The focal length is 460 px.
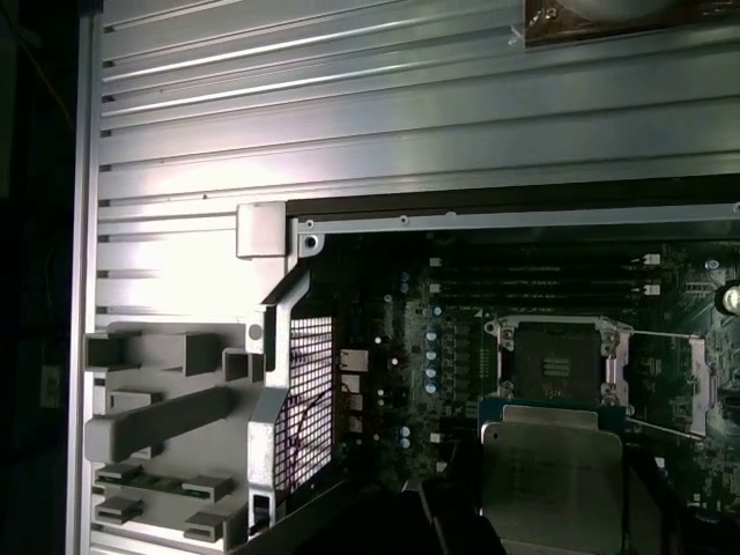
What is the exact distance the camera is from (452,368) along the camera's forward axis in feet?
1.076

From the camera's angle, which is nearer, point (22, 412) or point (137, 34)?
point (137, 34)

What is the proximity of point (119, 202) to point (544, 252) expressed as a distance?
0.411m

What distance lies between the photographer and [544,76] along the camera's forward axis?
335 mm

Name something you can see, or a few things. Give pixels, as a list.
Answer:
- cpu (554, 479)

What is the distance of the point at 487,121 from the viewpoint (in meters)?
0.347

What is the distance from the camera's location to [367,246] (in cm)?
31.4

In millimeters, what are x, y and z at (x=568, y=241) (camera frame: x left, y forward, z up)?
(-134, 306, 30)

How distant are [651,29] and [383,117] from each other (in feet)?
0.647

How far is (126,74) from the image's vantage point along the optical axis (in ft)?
1.537

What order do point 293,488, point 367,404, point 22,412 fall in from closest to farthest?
1. point 293,488
2. point 367,404
3. point 22,412

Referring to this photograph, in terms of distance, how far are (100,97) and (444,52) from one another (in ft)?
1.186

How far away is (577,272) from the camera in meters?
0.305

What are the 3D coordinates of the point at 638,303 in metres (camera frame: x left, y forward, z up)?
(-0.174, 0.293, -0.011)

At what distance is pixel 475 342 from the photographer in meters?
0.323

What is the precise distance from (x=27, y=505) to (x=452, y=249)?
1.927 metres

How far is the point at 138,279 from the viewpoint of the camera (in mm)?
451

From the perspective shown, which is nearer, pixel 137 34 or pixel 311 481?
pixel 311 481
